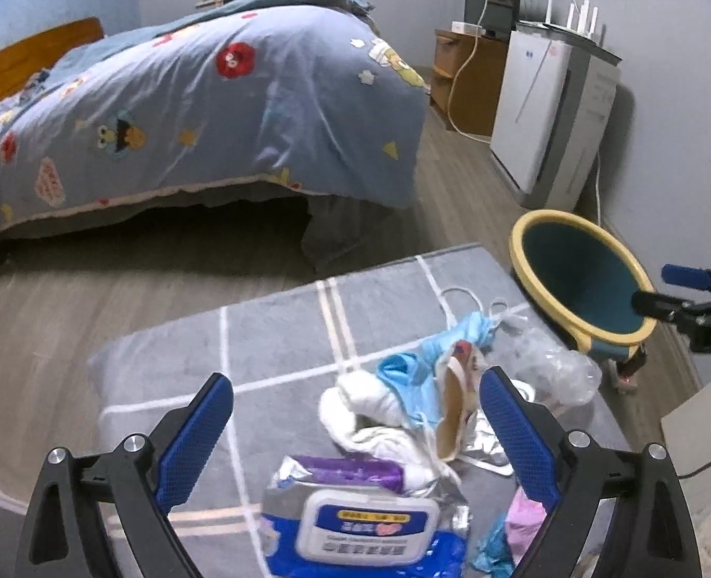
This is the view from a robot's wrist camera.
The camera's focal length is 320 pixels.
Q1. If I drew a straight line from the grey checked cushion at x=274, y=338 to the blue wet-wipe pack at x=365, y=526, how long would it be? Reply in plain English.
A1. 8.2 inches or so.

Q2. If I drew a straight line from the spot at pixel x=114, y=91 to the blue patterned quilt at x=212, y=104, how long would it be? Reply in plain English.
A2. 10.8 inches or so.

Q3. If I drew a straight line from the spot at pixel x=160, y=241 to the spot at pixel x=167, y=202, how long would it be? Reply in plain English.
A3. 7.1 inches or so.

